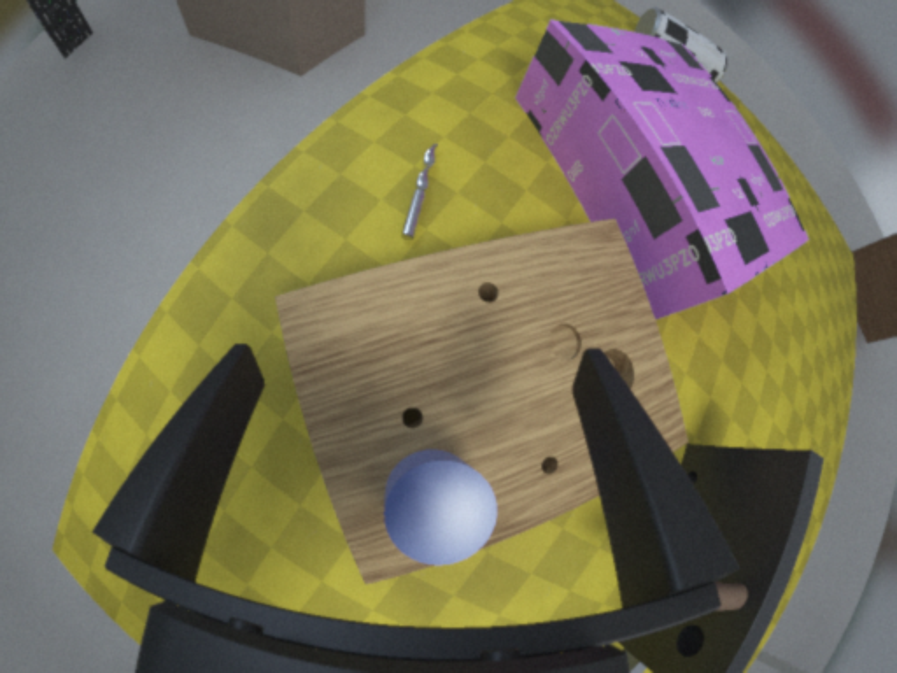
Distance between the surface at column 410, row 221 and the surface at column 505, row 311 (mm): 84
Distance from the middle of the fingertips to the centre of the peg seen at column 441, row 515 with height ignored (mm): 55
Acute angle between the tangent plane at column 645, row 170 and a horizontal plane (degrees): 90
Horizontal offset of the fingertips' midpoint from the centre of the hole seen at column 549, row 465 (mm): 84
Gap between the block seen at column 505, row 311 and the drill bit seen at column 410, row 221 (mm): 25
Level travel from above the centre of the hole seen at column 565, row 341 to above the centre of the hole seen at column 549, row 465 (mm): 64
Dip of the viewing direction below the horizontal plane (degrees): 76
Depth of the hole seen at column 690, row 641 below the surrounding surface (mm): 16
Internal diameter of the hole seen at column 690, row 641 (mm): 22
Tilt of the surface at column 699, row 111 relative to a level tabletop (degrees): 0
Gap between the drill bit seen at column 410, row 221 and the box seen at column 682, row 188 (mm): 88
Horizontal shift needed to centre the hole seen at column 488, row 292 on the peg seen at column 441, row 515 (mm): 102
